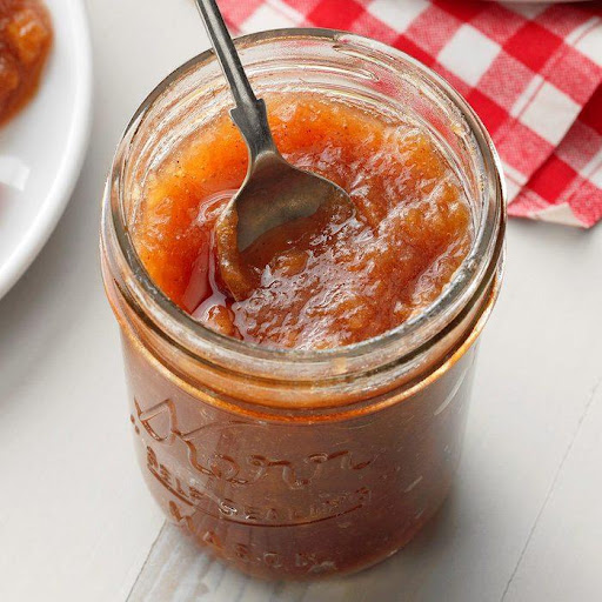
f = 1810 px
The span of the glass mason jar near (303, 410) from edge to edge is 8.0 cm.
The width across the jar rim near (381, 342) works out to 8.4 cm.
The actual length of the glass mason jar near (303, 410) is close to 12.6 cm.
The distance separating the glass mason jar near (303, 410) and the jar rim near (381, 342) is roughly 2.8 cm.
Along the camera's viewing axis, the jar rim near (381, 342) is 37.3 cm out.
